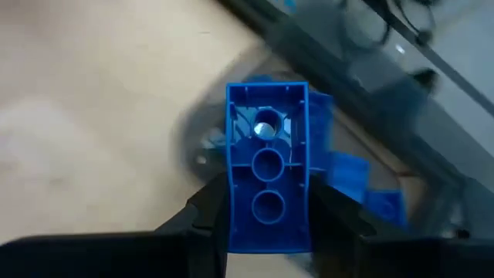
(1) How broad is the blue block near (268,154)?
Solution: 0.031 meters.
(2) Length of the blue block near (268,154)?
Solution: 0.067 meters.
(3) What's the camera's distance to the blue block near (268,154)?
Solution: 0.099 meters.
